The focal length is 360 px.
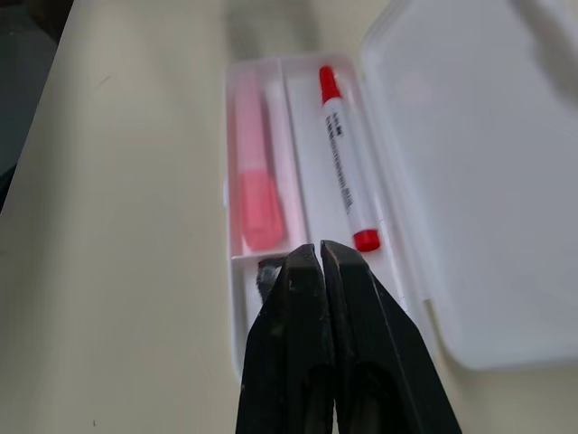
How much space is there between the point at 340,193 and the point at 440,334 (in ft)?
0.27

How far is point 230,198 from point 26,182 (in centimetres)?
12.6

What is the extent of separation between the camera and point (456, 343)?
14.9 centimetres

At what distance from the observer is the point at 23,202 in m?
0.20

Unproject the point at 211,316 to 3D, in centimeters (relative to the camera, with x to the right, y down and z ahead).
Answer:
(-3.4, 4.6, 16.5)

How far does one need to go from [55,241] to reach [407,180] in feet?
0.62

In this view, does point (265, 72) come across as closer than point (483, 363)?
No

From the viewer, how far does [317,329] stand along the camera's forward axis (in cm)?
6.5

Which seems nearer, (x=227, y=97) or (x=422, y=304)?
(x=422, y=304)

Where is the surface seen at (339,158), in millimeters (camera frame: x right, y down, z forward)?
(30, -32, 197)

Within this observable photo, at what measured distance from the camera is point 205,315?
0.17 m

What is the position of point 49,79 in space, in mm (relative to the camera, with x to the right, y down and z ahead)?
(-163, -95, 244)

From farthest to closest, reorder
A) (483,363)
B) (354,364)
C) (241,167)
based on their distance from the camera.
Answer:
1. (241,167)
2. (483,363)
3. (354,364)

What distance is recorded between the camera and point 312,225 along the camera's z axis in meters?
0.18

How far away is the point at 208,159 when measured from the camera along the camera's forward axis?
204 millimetres

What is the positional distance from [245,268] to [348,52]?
0.519 ft

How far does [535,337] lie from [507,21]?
0.406 ft

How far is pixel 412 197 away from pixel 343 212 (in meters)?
0.04

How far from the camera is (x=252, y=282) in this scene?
0.17 metres

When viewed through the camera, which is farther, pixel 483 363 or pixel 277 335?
pixel 483 363

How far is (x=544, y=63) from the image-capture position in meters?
0.13

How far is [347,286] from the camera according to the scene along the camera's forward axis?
2.82 inches

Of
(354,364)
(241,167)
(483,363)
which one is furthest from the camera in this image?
(241,167)
